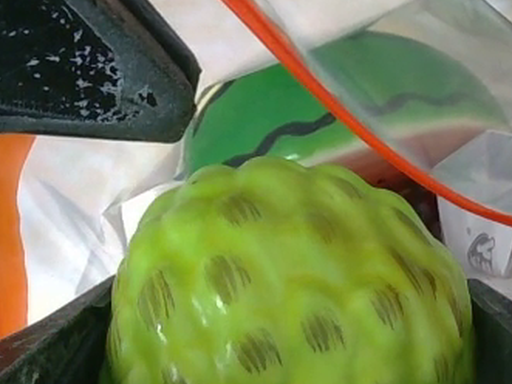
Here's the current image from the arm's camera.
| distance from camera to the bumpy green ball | 9 cm |
